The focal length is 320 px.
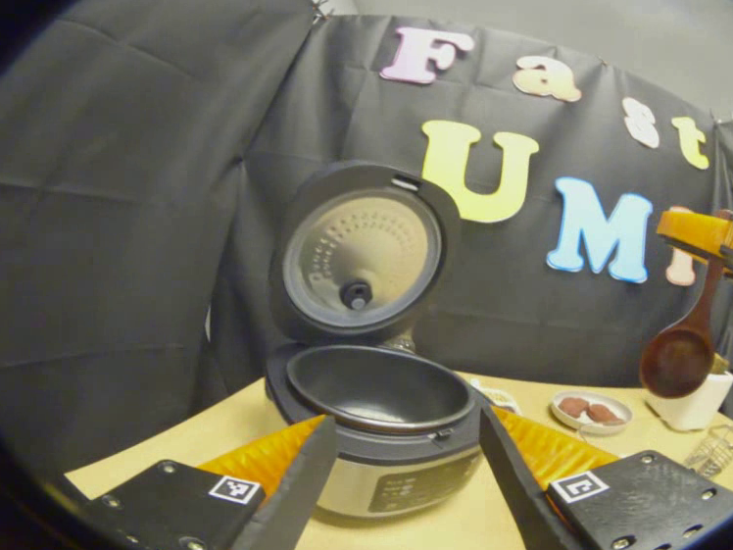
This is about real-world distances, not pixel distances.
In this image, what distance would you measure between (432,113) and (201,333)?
1.006m

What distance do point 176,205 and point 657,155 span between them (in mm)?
1520

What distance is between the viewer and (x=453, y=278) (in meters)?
0.841

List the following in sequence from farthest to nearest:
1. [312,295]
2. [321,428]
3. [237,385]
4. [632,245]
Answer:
[237,385], [632,245], [312,295], [321,428]

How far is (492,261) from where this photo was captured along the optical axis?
816 millimetres

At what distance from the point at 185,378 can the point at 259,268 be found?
440 mm

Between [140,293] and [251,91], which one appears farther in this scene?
[251,91]

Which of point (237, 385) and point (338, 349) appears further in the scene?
point (237, 385)

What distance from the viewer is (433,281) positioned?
44.4cm

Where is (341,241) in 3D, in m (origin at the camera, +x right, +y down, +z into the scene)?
(-0.030, -0.045, 0.372)

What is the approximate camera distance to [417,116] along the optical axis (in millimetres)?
824

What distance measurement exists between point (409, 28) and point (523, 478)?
1316 millimetres

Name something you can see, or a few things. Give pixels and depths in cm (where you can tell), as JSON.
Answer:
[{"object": "dark inner pot", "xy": [376, 389], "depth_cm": 39.5}, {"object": "white chopstick holder", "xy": [695, 405]}, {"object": "wooden spoon", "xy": [679, 350]}, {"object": "wire rack", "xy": [714, 448]}, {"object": "rice cooker", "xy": [392, 454], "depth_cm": 20.1}]

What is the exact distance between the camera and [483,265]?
822 millimetres

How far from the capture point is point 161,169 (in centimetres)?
60.4

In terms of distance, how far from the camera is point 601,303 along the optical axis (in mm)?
759

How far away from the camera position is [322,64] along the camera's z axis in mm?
842

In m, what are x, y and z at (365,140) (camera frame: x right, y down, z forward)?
(-0.015, -0.454, 0.859)
